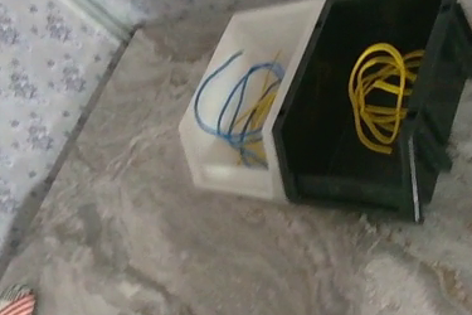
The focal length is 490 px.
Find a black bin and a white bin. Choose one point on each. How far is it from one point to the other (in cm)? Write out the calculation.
Black bin: pixel (355, 189), depth ≈ 36.9 cm
White bin: pixel (218, 163), depth ≈ 50.3 cm
Difference across the image ≈ 11.5 cm
Depth difference = 50.3 − 36.9 = 13.4 cm
Total distance = √(difference across the image² + depth difference²) = √(11.5² + 13.4²) = 17.7 cm
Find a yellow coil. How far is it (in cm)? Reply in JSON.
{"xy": [380, 93], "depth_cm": 43.8}
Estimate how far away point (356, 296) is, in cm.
37.4
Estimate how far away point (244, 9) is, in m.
0.704
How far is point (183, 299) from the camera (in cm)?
48.2
